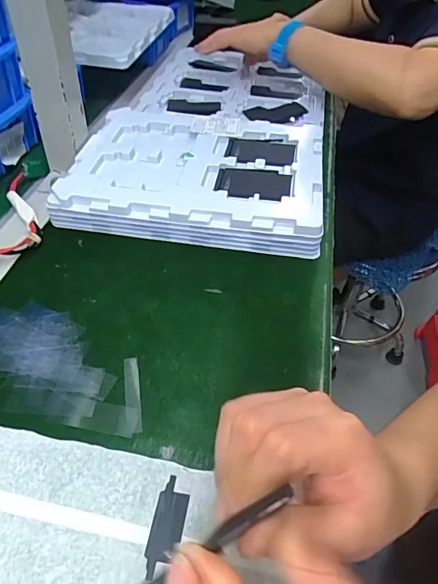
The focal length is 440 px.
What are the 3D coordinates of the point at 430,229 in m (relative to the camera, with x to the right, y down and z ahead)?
(0.444, -0.131, 0.912)

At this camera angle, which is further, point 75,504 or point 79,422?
point 79,422

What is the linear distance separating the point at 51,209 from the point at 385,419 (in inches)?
42.44

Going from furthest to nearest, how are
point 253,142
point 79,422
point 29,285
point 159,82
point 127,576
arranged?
point 159,82
point 253,142
point 29,285
point 79,422
point 127,576

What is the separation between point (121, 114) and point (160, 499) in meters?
0.462

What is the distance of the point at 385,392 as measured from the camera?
121.5 centimetres

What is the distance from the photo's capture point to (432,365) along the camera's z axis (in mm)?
1202

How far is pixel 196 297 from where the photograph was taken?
39.1 cm

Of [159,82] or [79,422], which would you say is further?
[159,82]

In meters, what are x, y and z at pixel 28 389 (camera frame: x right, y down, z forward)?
(-0.141, 0.073, 0.323)

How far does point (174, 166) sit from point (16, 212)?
0.178m

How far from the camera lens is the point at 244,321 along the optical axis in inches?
14.79

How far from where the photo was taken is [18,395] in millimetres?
320

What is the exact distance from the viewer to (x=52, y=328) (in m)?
0.363

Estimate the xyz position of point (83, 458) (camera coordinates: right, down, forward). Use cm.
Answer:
(-9.0, 11.0, 28.9)

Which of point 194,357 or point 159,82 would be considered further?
point 159,82

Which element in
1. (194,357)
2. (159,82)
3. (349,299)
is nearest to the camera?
(194,357)

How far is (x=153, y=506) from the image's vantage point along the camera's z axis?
0.886ft

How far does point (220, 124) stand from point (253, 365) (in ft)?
1.084

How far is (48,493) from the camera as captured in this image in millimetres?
273

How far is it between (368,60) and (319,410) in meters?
0.529

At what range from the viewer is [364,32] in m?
0.919

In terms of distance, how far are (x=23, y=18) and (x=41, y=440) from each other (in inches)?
14.68
